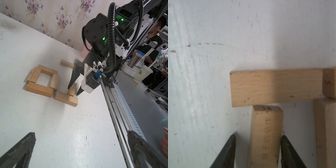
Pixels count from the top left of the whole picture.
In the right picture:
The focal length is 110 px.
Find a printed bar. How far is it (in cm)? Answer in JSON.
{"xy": [265, 117], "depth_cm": 8.5}
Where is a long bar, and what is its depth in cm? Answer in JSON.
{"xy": [276, 87], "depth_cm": 8.6}
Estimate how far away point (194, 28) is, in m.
0.083
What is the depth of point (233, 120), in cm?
9.6
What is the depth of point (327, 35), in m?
0.102
